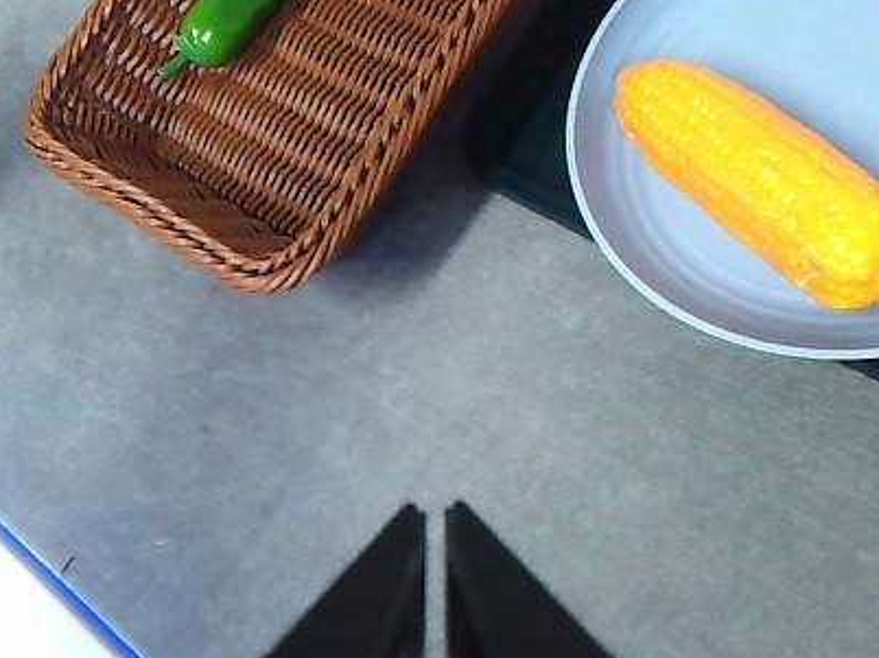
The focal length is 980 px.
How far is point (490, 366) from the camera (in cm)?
40.8
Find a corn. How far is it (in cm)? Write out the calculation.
Location: (770, 178)
Edge pixels: (725, 228), (806, 127)
Size in the image = √((806 - 725)² + (228 - 127)²) = 129 px
Actual size ≈ 4.4 cm
Distance from the camera = focal length × actual size / size in the image = 980 × 4.4 / 129 = 33.4 cm
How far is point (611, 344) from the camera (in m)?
0.39
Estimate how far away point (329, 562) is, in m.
0.40
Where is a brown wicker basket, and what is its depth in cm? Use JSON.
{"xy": [254, 165], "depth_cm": 47.7}
